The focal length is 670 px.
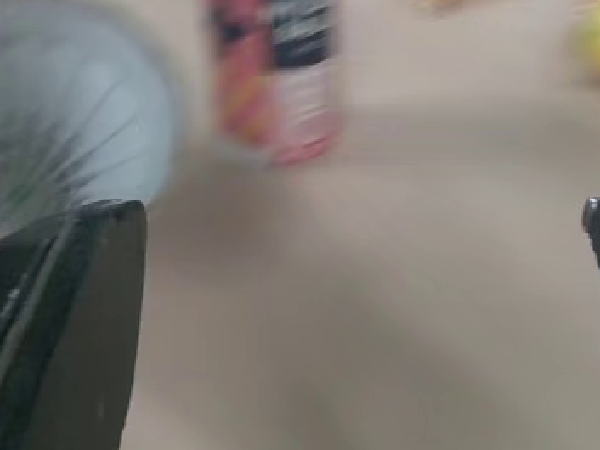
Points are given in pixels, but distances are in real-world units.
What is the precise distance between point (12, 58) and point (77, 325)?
0.441 ft

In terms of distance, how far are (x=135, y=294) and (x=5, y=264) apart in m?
0.025

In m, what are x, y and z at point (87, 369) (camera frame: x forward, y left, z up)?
(0.071, 0.022, -0.015)

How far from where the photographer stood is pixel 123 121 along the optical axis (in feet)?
0.631

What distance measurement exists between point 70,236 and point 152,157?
0.124 metres

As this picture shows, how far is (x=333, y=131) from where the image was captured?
13.81 inches

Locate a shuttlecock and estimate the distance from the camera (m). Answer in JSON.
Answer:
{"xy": [55, 133], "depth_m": 0.189}

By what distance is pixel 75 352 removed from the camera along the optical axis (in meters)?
0.068

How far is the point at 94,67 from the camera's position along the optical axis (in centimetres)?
18.6

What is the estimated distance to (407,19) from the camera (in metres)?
0.497

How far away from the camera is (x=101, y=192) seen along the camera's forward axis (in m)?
0.195

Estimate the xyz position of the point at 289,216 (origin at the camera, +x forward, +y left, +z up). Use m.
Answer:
(0.308, 0.005, 0.004)

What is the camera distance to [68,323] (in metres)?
0.066

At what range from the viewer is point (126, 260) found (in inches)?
3.48
